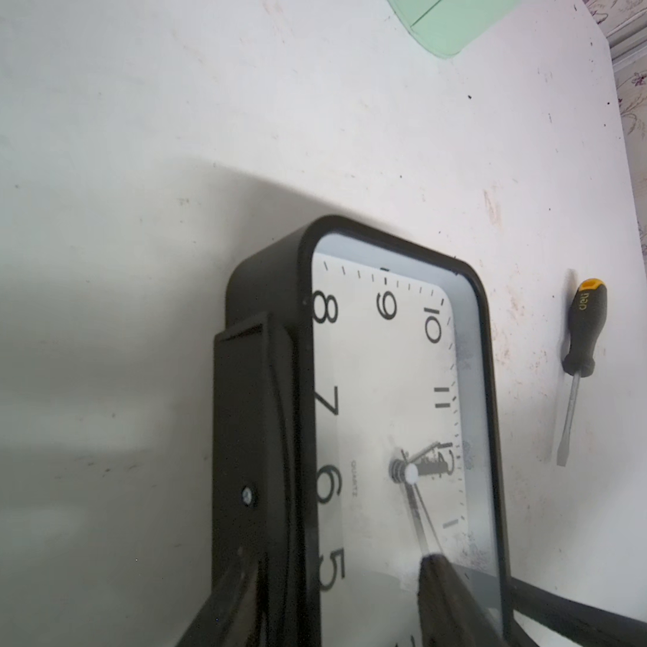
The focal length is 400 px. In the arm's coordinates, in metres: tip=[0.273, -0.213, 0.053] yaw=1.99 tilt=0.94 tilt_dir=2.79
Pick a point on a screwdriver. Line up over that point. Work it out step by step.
Screwdriver: at (590, 301)
Going straight down, the gripper lands at: (249, 532)
Error right in the image ≈ 0.295 m
Error up in the image ≈ 0.119 m
Image right, in the arm's axes = (cos(yaw), sin(yaw)) = (cos(1.99), sin(1.99)) = (-0.407, 0.913)
Image up, in the arm's axes = (-sin(yaw), cos(yaw)) = (-0.913, -0.407)
Move = error right × image right + error up × image up = 0.295 × (-0.407, 0.913) + 0.119 × (-0.913, -0.407) = (-0.229, 0.221) m
New position = tip + move = (0.273, -0.213) + (-0.229, 0.221) = (0.044, 0.008) m
Distance to move = √((-0.229)² + 0.221²) = 0.318 m
Lined up before the move (within 0.02 m)? 0.318 ≥ 0.02, so no
